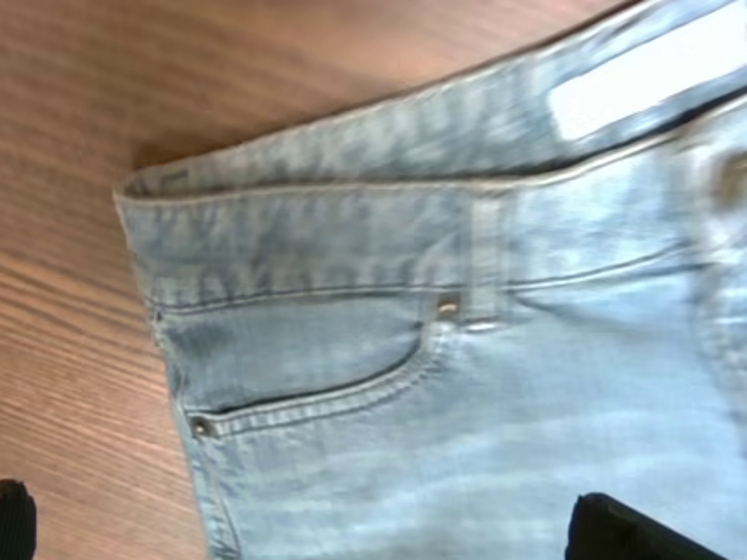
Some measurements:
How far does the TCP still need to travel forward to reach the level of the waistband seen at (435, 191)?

Around 12 centimeters

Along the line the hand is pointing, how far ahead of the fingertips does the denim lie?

Around 12 centimeters

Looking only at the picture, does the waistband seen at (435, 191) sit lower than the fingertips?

No

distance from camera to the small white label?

Around 17 centimeters

